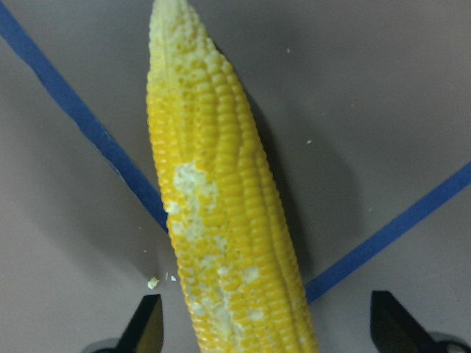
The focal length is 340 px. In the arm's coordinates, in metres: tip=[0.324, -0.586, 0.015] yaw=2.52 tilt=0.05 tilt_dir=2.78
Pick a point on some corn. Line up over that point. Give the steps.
Corn: pixel (239, 275)
Spot straight below the gripper: (263, 300)
Error right in the image ≈ -0.012 m
Error up in the image ≈ 0.023 m
Image right, in the arm's axes = (cos(yaw), sin(yaw)) = (cos(2.52), sin(2.52)) = (-0.813, 0.582)
Image up, in the arm's axes = (-sin(yaw), cos(yaw)) = (-0.582, -0.813)
Move = error right * image right + error up * image up = -0.012 * (-0.813, 0.582) + 0.023 * (-0.582, -0.813) = (-0.004, -0.026) m
Target = tip + move = (0.324, -0.586) + (-0.004, -0.026) = (0.320, -0.612) m
Distance to move = sqrt((-0.004)^2 + (-0.026)^2) = 0.026 m
Lined up already (within 0.02 m)? 0.026 >= 0.02, so no
